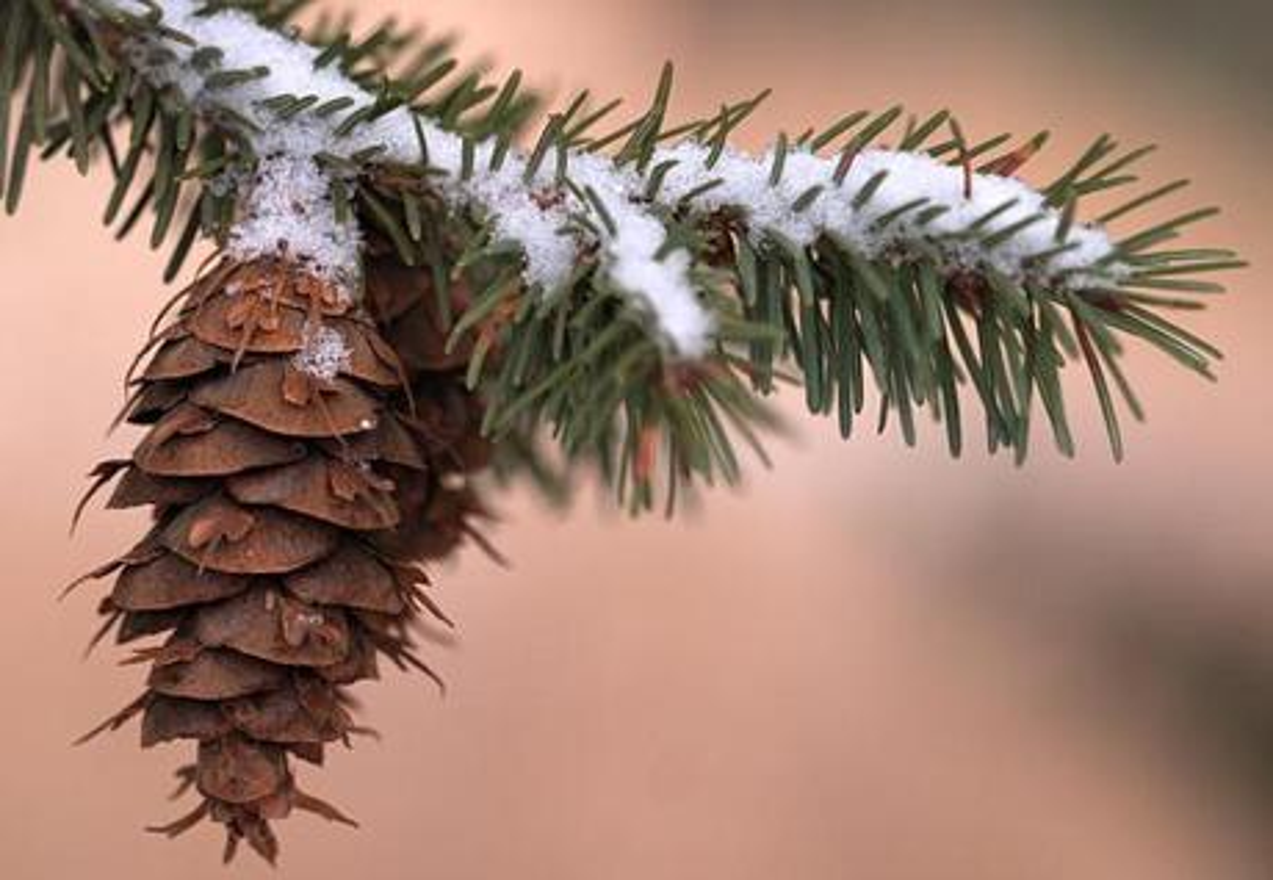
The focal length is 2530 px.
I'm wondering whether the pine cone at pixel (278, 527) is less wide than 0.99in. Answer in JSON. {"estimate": false}
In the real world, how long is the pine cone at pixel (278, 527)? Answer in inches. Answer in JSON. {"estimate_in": 2.8}
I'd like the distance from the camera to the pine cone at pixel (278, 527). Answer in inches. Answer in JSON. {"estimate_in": 11.9}
